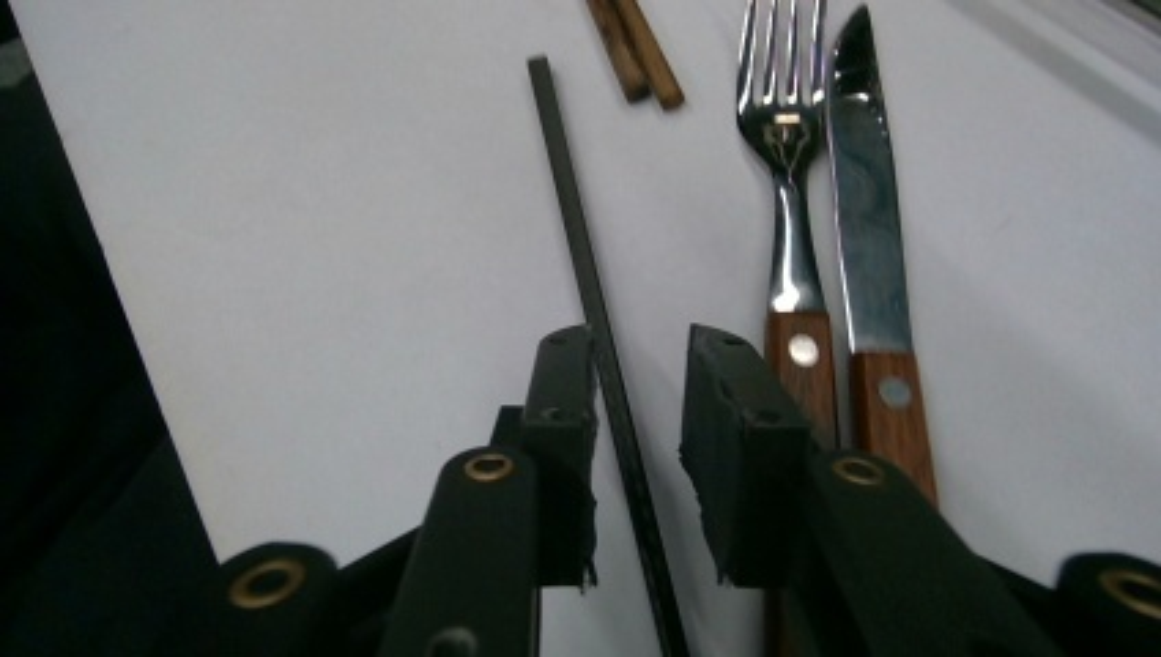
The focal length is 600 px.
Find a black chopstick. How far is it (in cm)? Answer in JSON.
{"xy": [570, 206], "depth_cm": 15.2}
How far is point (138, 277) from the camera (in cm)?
16.1
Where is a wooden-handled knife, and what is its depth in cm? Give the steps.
Location: (866, 206)
Edges: (842, 264), (902, 256)
Span in pixels = sqrt((902 - 842)^2 + (264 - 256)^2) = 61 px
Real span ≈ 1.3 cm
Depth = focal length * real span / span in pixels = 600 * 1.3 / 61 = 12.8 cm
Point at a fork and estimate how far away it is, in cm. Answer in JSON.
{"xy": [784, 165], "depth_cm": 14.9}
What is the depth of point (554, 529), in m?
0.075
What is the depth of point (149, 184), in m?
0.175
